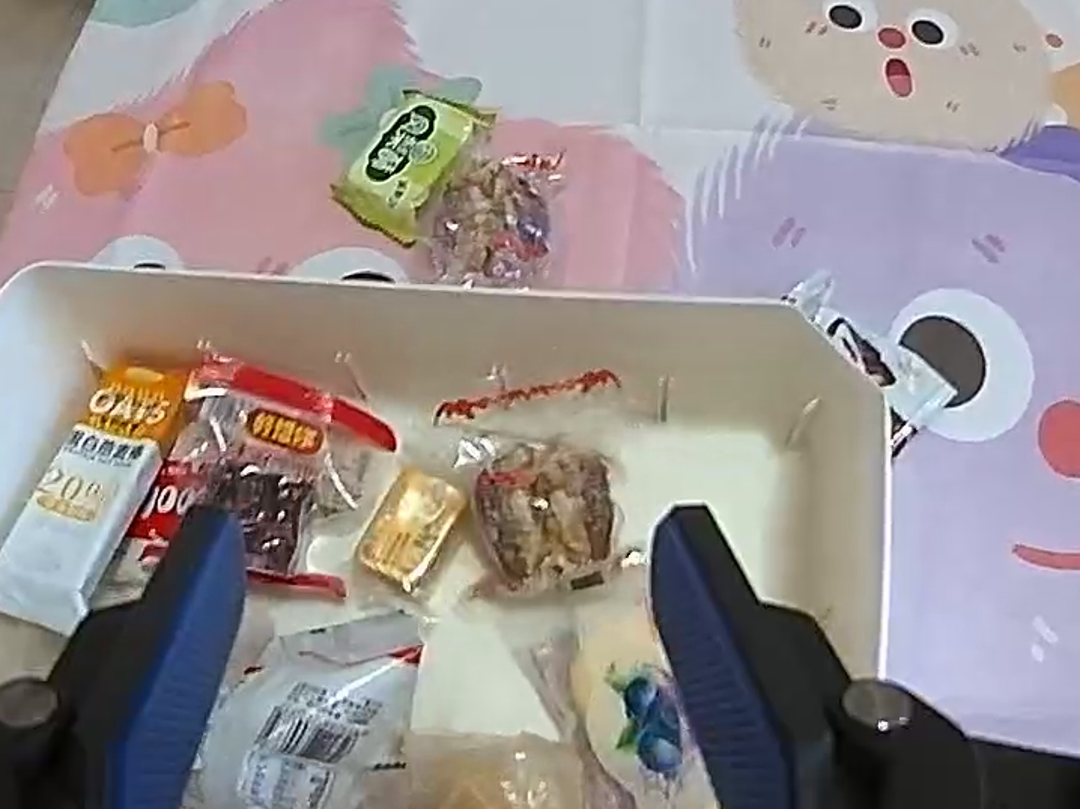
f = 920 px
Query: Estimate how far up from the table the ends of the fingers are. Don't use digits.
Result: Two hundred two millimetres
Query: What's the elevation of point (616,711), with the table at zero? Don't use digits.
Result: Thirty-three millimetres
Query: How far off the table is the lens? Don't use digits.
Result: Three hundred thirty millimetres
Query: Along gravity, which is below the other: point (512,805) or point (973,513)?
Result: Point (973,513)
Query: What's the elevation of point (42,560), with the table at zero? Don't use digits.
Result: Fifty-one millimetres
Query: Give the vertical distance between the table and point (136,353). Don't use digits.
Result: Thirty-one millimetres
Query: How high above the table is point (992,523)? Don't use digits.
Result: Zero millimetres
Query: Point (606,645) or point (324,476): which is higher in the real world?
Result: Point (606,645)
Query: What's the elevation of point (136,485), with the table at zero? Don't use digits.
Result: Thirty-nine millimetres
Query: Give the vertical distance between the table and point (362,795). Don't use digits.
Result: Forty-four millimetres
